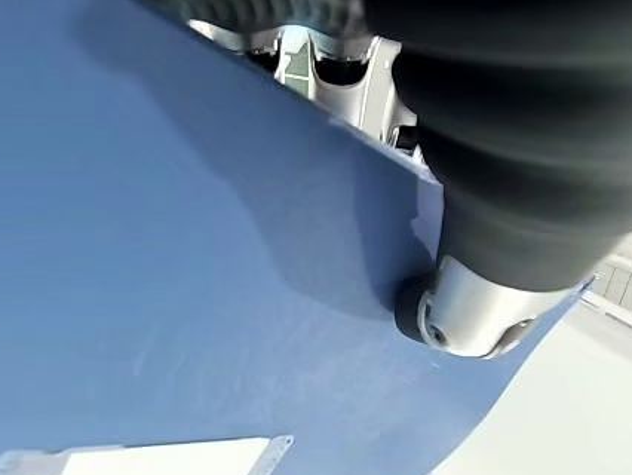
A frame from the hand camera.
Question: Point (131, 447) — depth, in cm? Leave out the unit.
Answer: 10.0

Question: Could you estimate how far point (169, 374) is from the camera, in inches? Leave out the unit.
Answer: 3.8

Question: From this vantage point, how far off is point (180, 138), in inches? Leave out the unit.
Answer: 2.9

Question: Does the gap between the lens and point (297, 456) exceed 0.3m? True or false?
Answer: False.

